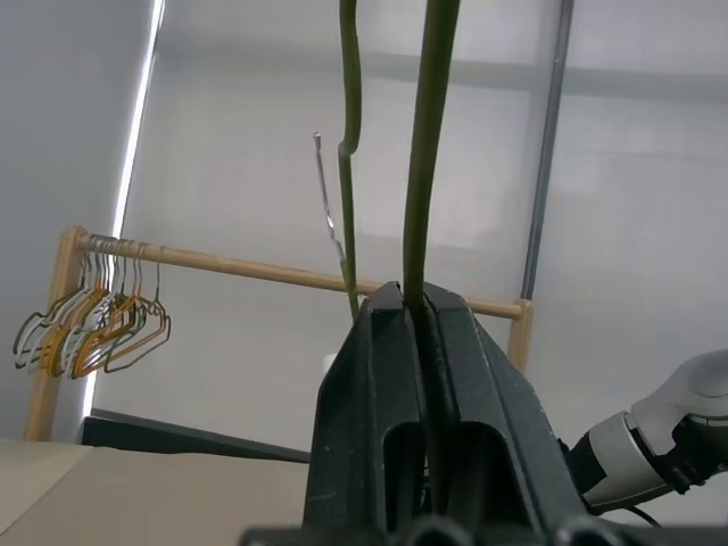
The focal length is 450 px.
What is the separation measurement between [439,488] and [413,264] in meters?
0.037

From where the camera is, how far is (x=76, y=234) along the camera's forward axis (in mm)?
701

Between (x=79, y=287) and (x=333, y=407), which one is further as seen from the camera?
(x=79, y=287)

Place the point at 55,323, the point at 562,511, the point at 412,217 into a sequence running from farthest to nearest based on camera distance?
the point at 55,323 → the point at 412,217 → the point at 562,511

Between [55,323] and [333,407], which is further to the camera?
[55,323]

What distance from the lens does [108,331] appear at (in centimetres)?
66.4

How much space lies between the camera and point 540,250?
113.6 cm

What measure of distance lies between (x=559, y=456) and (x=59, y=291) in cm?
80.2

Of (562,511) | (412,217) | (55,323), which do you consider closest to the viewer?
(562,511)

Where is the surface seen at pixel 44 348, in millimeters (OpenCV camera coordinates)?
(-426, 99, 593)

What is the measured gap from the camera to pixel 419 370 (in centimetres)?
6.8

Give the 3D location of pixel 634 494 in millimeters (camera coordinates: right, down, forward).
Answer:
(206, 168, 337)

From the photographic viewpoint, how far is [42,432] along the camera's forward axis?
2.245 ft

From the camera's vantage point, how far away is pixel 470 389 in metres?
0.065

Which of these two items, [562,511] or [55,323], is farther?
[55,323]

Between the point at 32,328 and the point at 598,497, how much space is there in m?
0.697

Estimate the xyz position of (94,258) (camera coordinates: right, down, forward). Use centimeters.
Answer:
(-43.3, -2.6, 71.8)

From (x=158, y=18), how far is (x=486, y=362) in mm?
1456

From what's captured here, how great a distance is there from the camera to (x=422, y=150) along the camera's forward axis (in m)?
0.068

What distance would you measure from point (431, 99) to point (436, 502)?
59 millimetres

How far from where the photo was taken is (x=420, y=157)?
0.069 metres

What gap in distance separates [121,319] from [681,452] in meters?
0.727

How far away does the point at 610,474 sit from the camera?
13.45 inches
